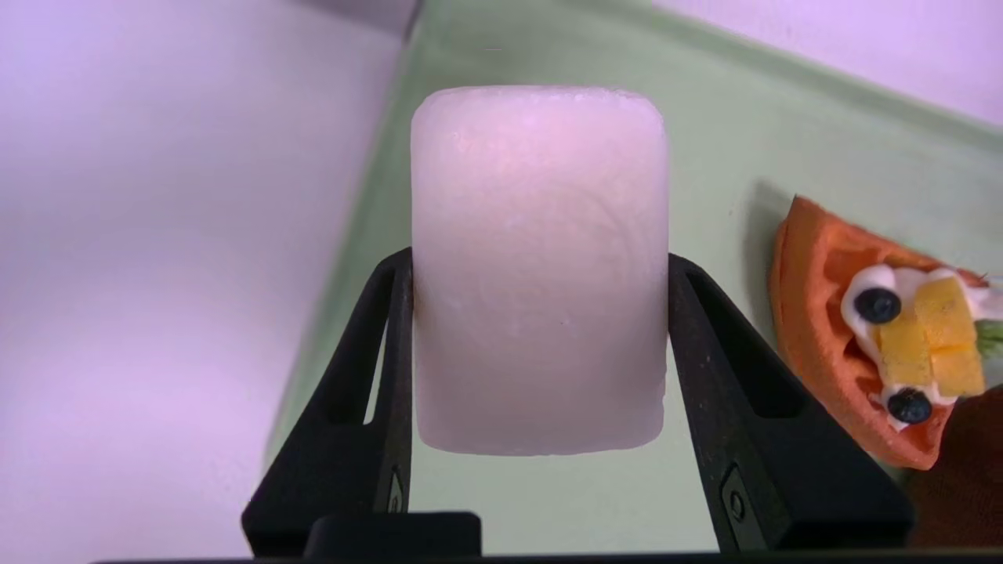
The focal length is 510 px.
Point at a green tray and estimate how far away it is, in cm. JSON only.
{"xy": [781, 128], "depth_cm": 22.6}
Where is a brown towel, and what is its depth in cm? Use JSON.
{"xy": [956, 492], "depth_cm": 19.8}
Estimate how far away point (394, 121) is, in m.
0.22
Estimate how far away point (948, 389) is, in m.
0.17
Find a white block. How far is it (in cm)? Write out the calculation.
Location: (541, 157)
Edge pixels: (539, 86), (539, 453)
Span in the image = 453 - 86 = 367 px
Actual span ≈ 9.1 cm
Depth = focal length × actual span / span in the image = 510 × 9.1 / 367 = 12.6 cm
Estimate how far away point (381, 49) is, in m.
0.22
